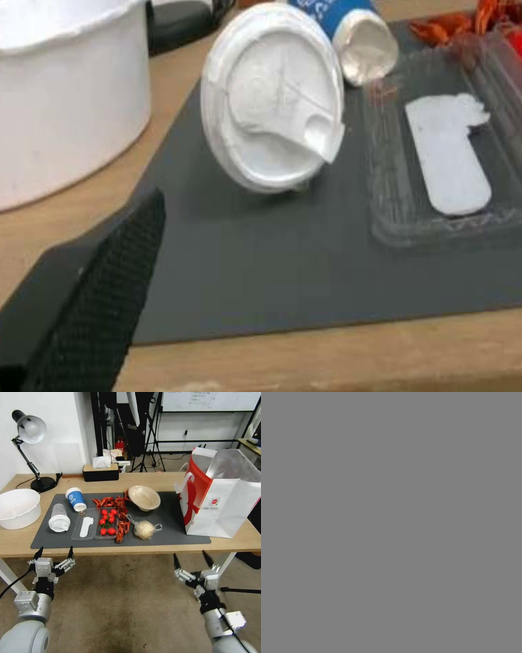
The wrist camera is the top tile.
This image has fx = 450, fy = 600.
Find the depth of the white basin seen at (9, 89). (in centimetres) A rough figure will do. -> approximately 31 centimetres
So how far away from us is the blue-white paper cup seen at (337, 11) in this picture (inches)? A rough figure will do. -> approximately 15 inches
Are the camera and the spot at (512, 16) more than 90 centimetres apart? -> no
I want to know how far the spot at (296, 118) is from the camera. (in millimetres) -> approximately 264 millimetres
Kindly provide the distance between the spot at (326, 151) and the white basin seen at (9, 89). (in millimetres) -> approximately 213 millimetres
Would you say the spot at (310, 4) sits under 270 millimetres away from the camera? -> no
